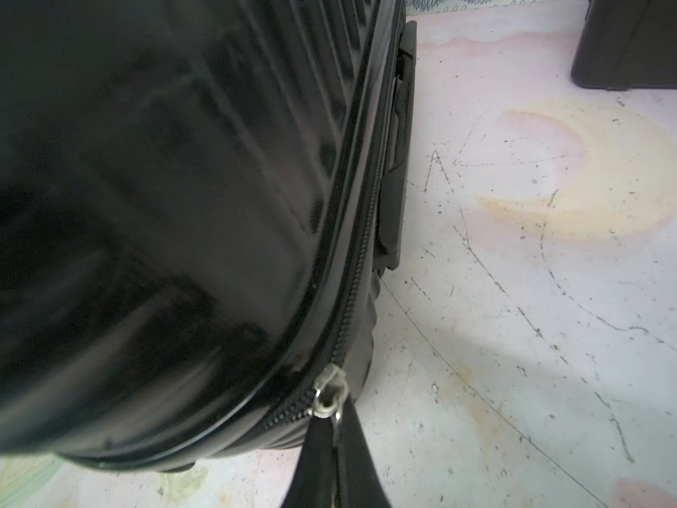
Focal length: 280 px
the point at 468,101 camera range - 12 in.
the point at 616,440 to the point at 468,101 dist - 11 in.
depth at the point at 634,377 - 6 in.
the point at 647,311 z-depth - 7 in.
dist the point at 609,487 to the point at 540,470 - 1 in.
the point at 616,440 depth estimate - 6 in.
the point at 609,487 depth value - 6 in.
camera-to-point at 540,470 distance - 6 in.
